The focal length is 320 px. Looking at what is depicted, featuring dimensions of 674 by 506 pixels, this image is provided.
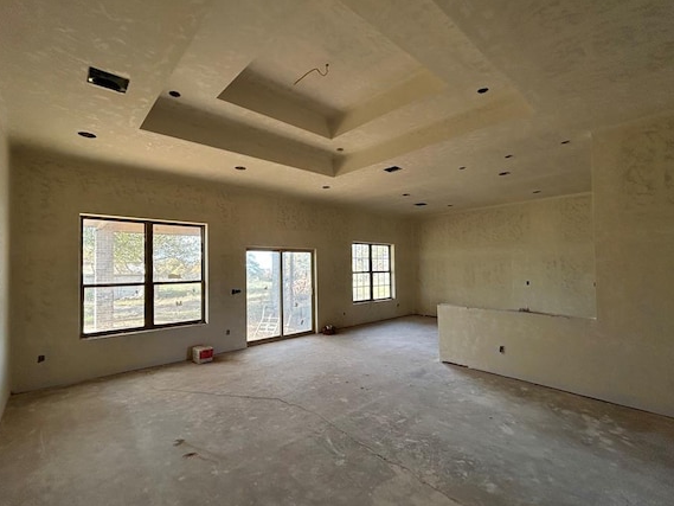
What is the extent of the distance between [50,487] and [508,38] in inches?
172

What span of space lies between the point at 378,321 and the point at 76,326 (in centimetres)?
634

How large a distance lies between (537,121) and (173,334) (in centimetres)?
569

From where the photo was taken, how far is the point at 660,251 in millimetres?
3261

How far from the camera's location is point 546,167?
5.01 metres

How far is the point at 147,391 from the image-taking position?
3.83m

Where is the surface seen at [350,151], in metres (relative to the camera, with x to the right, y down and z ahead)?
(0.20, -1.51, 4.79)

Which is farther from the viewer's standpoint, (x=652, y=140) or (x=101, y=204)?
(x=101, y=204)

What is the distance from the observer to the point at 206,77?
2.82 m

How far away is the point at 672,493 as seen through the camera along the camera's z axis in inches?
81.4

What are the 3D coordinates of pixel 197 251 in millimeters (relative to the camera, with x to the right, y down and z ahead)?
(-2438, -14, 5531)

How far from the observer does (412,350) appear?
220 inches

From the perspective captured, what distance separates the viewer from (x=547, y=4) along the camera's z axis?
188 cm

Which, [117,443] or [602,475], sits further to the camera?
[117,443]

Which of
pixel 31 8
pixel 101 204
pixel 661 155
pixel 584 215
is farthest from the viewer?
pixel 584 215

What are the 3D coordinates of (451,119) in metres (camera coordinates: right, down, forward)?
(1.32, -1.54, 3.72)

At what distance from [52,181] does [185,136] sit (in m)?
2.13

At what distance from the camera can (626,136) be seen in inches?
137

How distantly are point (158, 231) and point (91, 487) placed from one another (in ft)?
12.3

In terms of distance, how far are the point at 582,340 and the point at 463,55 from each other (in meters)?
3.34

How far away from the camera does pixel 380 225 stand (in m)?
8.91

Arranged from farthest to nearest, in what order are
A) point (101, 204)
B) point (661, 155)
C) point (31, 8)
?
point (101, 204) → point (661, 155) → point (31, 8)

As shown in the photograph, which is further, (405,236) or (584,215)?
(405,236)
